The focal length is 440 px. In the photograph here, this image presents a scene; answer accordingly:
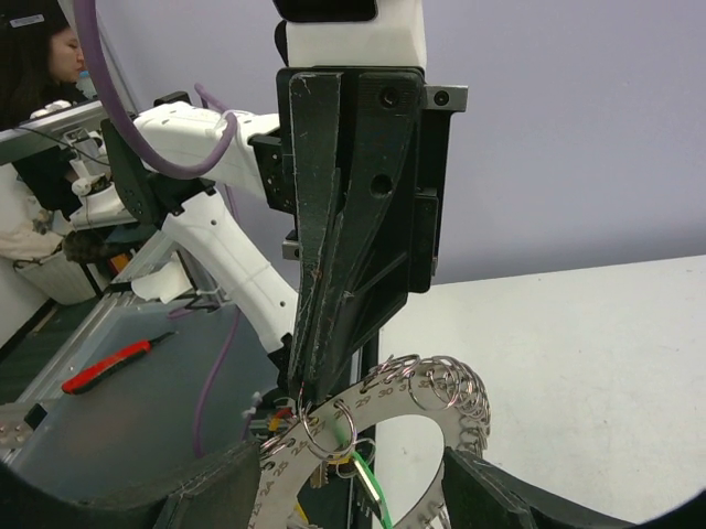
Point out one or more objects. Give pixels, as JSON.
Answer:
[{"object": "keyring", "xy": [436, 387]}, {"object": "green key", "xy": [372, 494]}]

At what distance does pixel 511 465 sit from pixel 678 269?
0.45 meters

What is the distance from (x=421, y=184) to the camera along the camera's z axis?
0.19 m

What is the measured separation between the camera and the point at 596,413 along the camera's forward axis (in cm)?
50.1

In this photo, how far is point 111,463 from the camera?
581 mm

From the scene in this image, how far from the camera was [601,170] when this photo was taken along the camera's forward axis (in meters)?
0.67

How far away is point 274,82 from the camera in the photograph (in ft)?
2.12

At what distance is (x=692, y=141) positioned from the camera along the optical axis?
24.82 inches

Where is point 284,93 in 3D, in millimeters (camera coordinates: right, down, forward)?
(-26, -66, 169)

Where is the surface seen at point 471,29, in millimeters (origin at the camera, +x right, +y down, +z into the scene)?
(161, -313, 576)

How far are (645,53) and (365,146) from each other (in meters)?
0.62

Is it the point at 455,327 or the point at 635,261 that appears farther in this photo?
the point at 635,261

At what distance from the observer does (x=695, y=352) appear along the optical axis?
0.54 m

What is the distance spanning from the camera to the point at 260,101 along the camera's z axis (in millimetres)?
665

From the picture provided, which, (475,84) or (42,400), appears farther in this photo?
(42,400)

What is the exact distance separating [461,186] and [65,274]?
97.32 inches

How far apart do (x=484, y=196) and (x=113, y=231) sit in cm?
129.2
